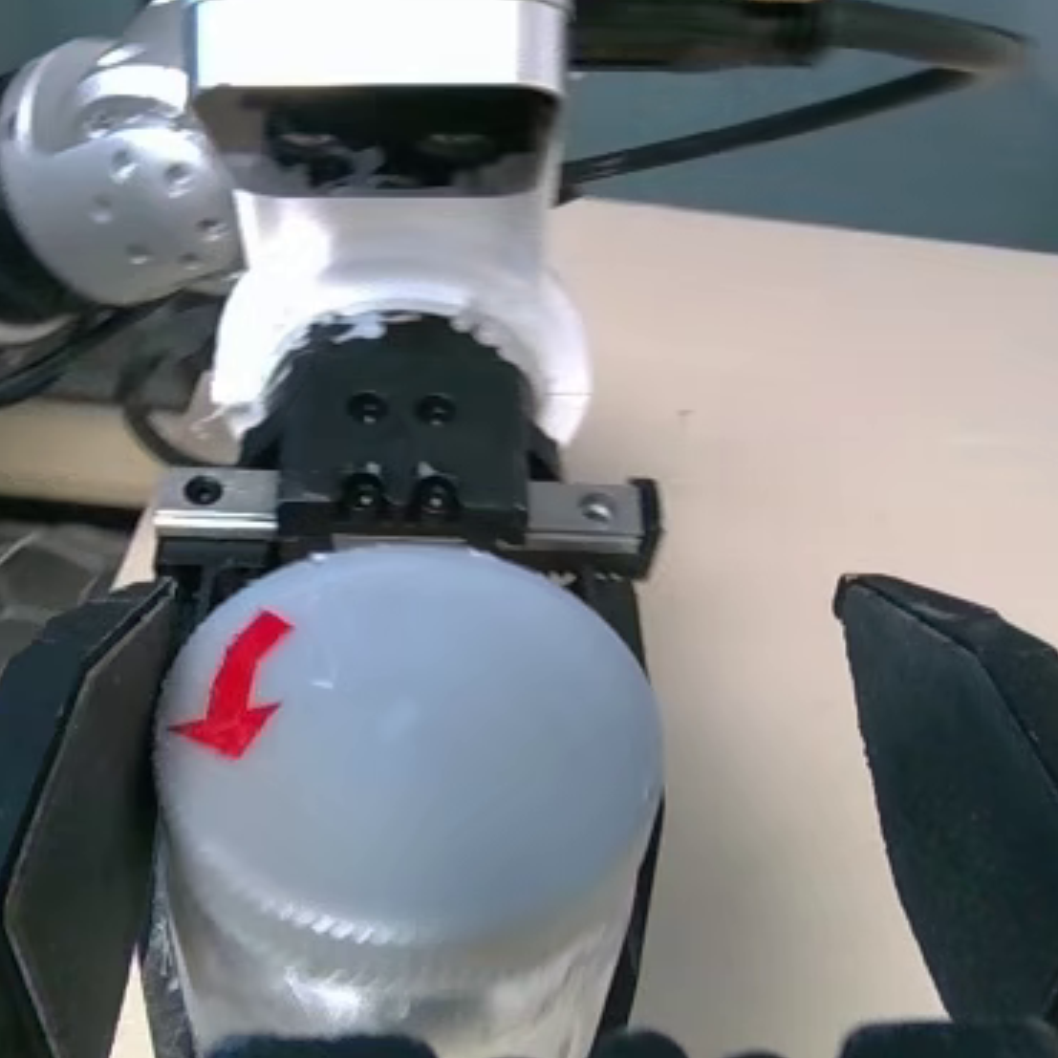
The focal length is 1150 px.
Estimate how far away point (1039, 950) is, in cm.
8.5
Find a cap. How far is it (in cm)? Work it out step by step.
Location: (402, 741)
Opposite edges: (159, 764), (660, 764)
Size in the image = 660 - 159 = 501 px
Physical size: about 4.9 cm
Distance from the camera = focal length * physical size / size in the image = 1150 * 4.9 / 501 = 11.2 cm
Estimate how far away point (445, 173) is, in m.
0.166
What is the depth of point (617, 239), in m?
0.667
